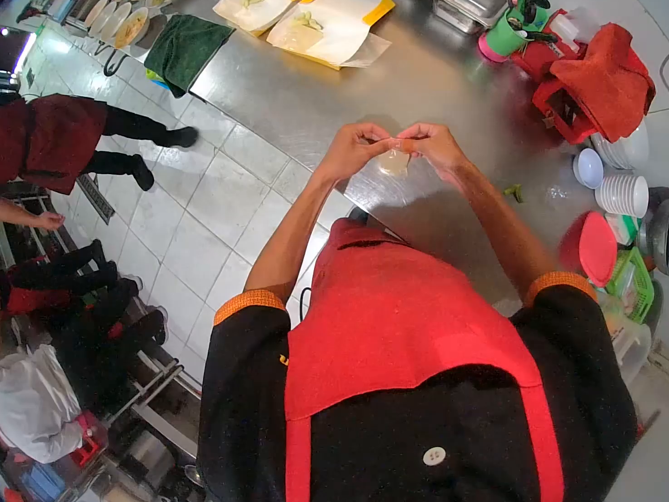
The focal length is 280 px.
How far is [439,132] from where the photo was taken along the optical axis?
395mm

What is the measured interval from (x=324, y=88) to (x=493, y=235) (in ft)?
1.385

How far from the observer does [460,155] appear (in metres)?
0.371

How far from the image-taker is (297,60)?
49.2 centimetres

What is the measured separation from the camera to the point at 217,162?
147.4cm

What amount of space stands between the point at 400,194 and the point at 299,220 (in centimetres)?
22.3

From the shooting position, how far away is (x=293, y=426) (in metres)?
0.174

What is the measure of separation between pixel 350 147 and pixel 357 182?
0.439 feet

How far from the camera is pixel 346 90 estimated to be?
0.488 metres

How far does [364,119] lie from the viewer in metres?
0.497

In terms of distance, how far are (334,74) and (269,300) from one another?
450 millimetres

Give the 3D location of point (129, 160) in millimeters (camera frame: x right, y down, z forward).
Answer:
(-1422, -621, 1458)

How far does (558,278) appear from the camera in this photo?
278 mm

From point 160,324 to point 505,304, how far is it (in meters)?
2.056

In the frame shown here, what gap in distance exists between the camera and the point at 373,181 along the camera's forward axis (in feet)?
1.724

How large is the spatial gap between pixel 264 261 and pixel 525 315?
37.4 centimetres

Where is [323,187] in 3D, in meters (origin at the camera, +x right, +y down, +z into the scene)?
(-0.016, -0.094, 0.406)

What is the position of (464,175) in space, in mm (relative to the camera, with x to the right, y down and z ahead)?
(192, -115, 375)
